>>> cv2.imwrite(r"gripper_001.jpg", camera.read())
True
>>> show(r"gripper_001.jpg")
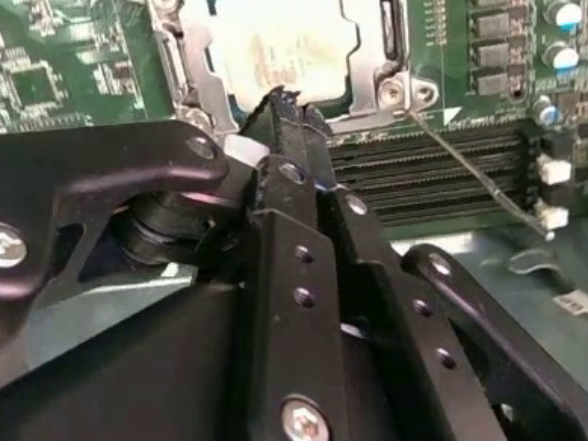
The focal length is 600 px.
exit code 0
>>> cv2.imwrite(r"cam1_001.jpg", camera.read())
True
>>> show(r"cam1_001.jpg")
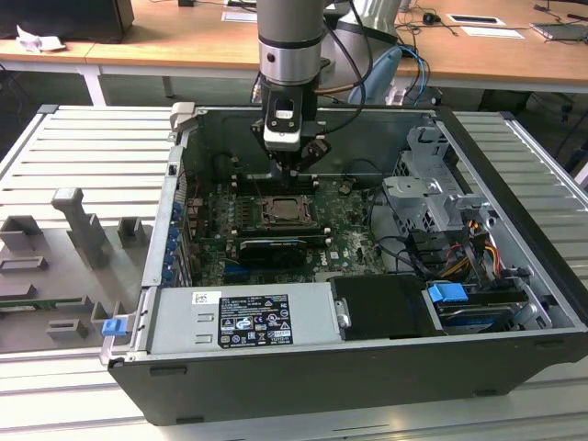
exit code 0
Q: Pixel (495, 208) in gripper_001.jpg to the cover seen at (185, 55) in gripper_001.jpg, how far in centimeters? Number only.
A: 13.3
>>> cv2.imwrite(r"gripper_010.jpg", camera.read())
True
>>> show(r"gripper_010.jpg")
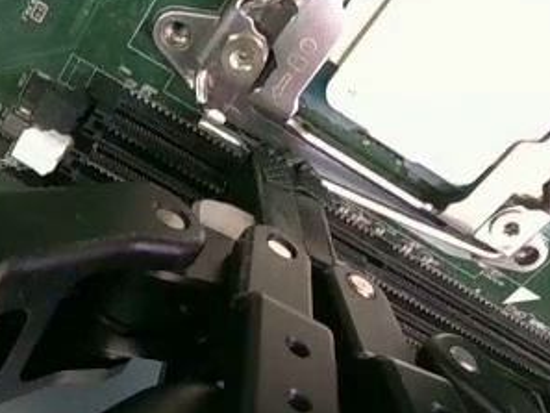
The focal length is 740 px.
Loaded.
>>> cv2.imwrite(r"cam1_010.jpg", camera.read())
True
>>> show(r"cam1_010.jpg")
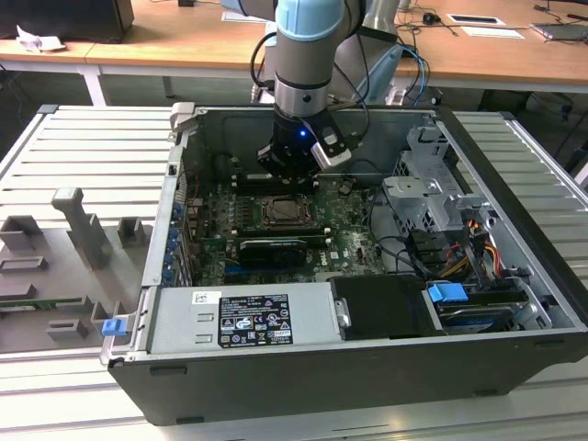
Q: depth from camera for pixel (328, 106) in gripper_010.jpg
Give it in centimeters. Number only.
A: 15.0
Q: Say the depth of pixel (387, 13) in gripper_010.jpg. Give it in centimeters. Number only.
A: 13.6
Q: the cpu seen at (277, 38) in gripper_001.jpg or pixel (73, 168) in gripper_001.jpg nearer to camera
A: pixel (73, 168) in gripper_001.jpg
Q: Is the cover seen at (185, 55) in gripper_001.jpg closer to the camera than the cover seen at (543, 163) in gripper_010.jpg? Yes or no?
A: no
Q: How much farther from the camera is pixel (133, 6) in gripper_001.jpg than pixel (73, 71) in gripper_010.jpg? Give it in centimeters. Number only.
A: 4.4
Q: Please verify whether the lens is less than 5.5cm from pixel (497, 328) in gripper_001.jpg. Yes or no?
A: no
